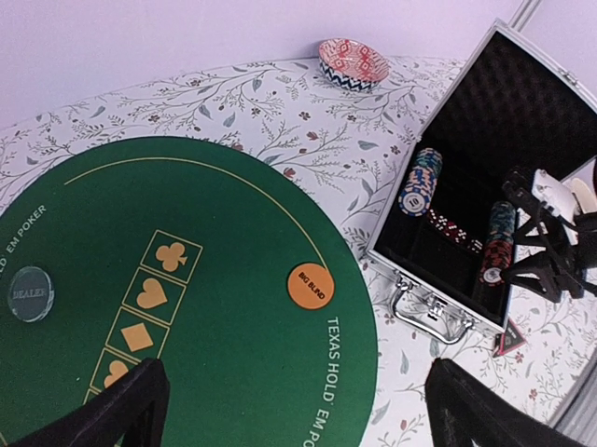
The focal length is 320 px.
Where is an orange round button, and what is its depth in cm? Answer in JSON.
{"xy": [310, 279], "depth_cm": 32.4}
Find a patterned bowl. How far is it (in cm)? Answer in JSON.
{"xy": [351, 65], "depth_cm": 49.9}
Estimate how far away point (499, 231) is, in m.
0.367
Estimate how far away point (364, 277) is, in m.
0.344
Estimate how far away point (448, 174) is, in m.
0.416
